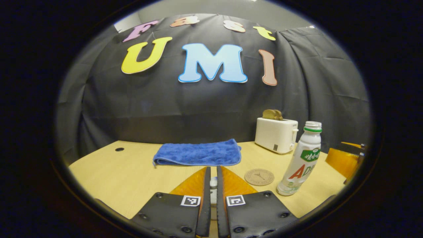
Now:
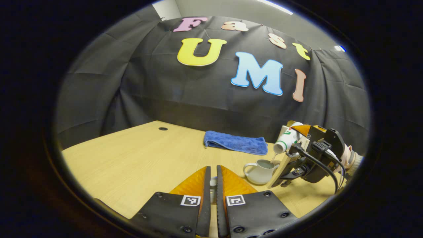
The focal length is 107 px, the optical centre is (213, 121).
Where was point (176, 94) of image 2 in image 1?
[125, 108]
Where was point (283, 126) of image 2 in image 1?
[258, 118]
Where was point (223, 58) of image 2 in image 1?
[169, 56]
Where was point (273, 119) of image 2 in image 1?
[244, 112]
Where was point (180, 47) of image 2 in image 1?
[125, 56]
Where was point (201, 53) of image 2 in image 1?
[144, 56]
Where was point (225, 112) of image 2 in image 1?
[179, 117]
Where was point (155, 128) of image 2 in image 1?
[112, 150]
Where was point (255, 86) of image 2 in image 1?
[210, 78]
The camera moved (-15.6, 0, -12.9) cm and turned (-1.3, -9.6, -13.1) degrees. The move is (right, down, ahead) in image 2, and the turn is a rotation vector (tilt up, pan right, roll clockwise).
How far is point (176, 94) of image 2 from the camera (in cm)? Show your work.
Match in image 1: (125, 108)
Lens distortion: too large to triangulate
Depth by eye ≈ 67.0 cm
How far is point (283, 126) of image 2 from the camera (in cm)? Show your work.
Match in image 1: (258, 118)
Lens distortion: too large to triangulate
Depth by eye ≈ 66.6 cm
